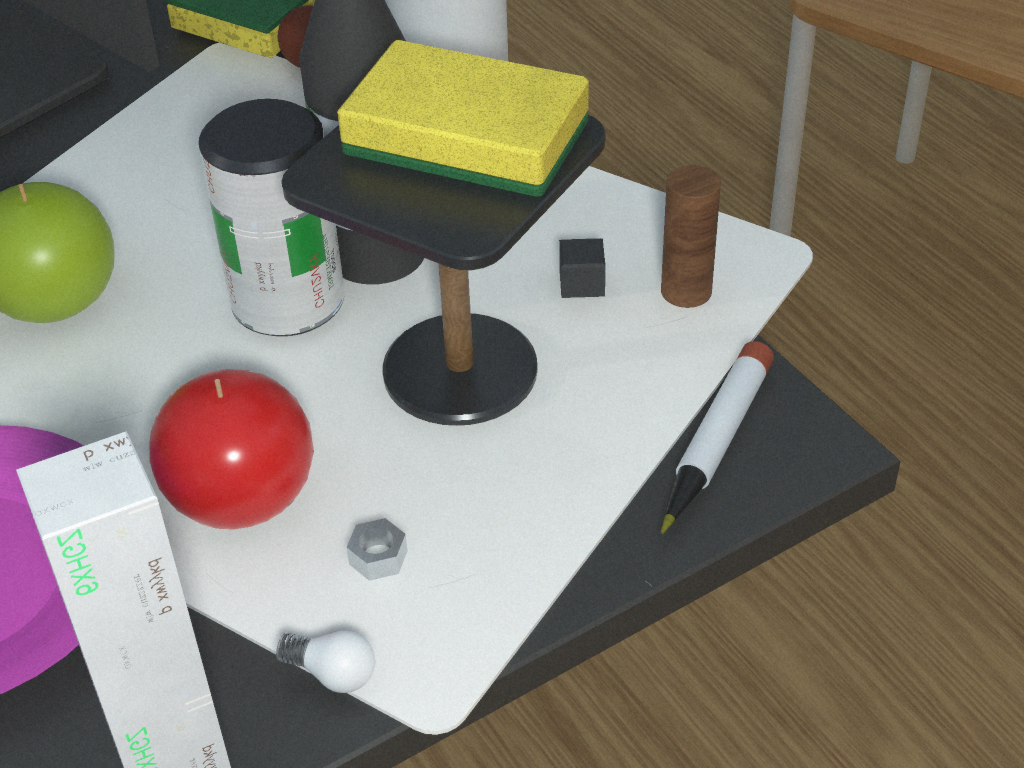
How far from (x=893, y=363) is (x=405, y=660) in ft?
4.63

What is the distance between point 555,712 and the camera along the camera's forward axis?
1.68 metres

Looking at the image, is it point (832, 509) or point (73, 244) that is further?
point (73, 244)

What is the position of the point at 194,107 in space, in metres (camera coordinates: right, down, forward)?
(-0.214, -0.186, 1.074)

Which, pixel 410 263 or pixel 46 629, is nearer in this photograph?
pixel 46 629

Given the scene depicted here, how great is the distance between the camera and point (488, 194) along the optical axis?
0.76 meters

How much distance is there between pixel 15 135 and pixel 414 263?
31.2 centimetres

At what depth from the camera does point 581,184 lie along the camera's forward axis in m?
1.00

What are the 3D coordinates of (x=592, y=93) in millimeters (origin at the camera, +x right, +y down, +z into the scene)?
(126, -454, 2491)

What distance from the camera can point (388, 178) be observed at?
2.514 ft

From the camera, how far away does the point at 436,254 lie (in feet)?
2.39

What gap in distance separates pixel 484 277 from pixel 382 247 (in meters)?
0.06

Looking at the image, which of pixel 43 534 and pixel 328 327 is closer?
pixel 43 534

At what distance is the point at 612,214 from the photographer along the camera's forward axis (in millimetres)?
980

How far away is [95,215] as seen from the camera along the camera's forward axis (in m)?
0.90

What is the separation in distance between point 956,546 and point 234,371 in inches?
48.60

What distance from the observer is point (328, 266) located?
0.89m
